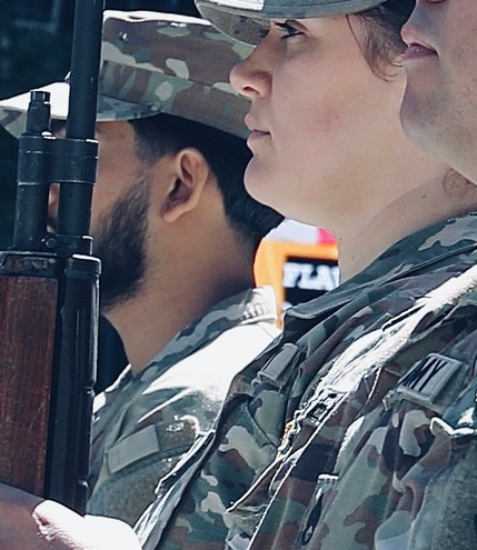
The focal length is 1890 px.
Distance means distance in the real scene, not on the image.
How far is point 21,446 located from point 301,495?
1.13 ft

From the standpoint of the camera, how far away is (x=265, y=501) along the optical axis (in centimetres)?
181

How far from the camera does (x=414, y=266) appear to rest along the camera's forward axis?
2.25 metres

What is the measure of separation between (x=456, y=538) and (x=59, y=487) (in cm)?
71

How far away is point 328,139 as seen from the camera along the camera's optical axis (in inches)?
97.6

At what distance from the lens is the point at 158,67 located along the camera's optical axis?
3564 millimetres

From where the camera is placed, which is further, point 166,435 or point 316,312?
point 166,435

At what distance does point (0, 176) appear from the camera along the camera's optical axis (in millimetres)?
7990

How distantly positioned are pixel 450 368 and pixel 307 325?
77 centimetres

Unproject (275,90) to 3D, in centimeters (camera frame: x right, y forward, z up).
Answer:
(5, 256, 25)

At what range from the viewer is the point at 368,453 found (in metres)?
1.48

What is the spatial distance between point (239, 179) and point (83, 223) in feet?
4.99

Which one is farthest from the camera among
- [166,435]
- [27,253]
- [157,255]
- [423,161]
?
[157,255]

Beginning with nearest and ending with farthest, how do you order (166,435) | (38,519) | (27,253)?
(38,519) < (27,253) < (166,435)

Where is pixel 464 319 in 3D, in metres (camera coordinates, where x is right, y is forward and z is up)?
(0.19, 1.60, -0.04)

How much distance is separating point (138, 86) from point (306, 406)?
183 cm

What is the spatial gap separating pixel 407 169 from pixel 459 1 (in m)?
0.83

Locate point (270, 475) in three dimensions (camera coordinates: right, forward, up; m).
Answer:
(0.03, 1.79, -0.19)

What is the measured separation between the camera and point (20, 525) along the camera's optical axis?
1.60m

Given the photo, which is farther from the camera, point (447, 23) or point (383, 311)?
point (383, 311)

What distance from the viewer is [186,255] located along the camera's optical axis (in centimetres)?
351

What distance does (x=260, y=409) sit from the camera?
85.7 inches

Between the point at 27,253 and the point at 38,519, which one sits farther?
the point at 27,253
